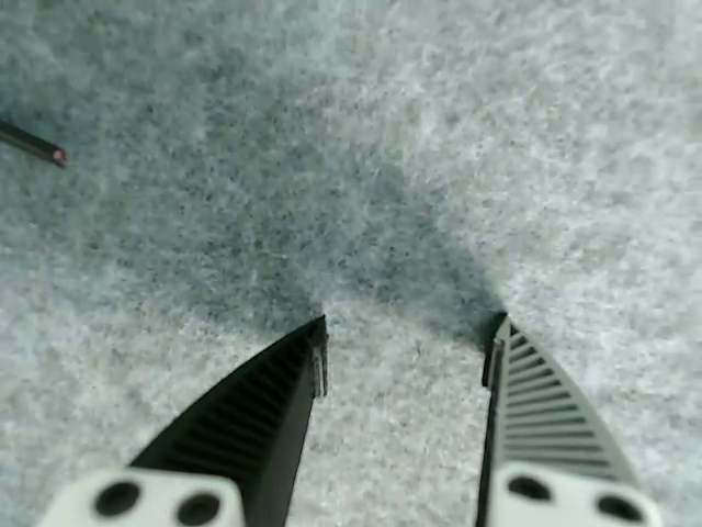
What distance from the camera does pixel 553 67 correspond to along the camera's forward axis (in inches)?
3.89

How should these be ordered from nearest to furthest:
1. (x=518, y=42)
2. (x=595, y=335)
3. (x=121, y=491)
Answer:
1. (x=121, y=491)
2. (x=518, y=42)
3. (x=595, y=335)

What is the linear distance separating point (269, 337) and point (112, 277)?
0.039 metres

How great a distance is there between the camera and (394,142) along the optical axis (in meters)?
0.104

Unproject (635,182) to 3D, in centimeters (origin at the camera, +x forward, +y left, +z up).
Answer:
(10.6, -6.1, 1.7)

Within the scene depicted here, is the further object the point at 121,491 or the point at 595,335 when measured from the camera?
the point at 595,335

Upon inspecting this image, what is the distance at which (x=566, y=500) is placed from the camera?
69mm

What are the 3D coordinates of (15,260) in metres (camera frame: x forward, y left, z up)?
(0.116, 0.078, 0.001)

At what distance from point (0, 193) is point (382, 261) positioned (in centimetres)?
8.7

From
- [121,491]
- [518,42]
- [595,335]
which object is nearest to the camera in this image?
[121,491]

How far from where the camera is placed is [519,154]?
105mm

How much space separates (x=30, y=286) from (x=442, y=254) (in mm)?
97

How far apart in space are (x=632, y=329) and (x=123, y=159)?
4.82 inches

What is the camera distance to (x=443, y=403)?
0.415 feet

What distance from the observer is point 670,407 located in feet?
0.412

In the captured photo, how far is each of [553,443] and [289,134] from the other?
0.077 metres

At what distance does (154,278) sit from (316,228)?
0.132ft

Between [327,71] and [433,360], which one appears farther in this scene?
[433,360]

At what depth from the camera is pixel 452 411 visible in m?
0.127

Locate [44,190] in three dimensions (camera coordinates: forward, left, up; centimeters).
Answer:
(11.0, 6.8, 1.6)

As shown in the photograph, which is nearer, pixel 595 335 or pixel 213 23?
pixel 213 23

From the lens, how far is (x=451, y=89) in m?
0.101

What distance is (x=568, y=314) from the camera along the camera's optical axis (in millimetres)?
117
